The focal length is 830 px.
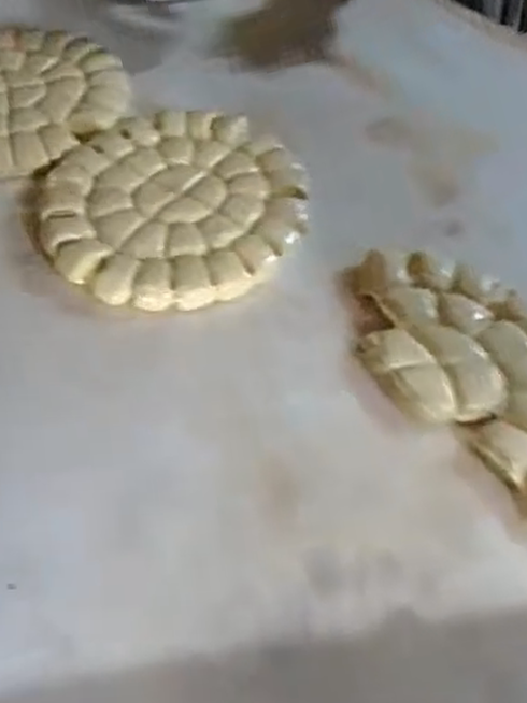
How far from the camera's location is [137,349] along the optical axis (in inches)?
27.47

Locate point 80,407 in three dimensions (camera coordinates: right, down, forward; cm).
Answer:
(-14.7, 4.5, 66.3)

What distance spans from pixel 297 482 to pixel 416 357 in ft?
0.54

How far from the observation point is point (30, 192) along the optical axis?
0.82 m

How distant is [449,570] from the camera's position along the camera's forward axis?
0.62m

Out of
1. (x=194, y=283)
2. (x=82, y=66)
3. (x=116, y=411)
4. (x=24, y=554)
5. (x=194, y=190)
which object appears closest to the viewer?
(x=24, y=554)

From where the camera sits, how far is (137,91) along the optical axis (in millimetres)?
971

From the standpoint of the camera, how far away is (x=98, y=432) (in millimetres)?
646

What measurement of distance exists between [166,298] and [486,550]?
13.28 inches

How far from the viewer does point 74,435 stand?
25.40 inches

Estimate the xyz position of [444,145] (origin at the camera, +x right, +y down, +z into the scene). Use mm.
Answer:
(212, -241, 964)

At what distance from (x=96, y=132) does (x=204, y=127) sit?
118 mm

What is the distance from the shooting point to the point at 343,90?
0.96 meters

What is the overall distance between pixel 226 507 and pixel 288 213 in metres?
0.34

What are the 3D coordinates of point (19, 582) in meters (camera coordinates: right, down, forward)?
(-0.170, 0.160, 0.582)

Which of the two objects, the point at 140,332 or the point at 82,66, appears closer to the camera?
the point at 140,332

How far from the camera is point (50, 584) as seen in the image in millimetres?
585

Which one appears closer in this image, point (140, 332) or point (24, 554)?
point (24, 554)

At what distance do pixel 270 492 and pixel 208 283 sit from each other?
0.21 metres

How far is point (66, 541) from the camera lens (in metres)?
0.60

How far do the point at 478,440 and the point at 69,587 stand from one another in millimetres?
332

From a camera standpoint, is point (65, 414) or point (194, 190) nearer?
point (65, 414)

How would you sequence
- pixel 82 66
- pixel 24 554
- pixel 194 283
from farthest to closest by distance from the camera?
pixel 82 66
pixel 194 283
pixel 24 554
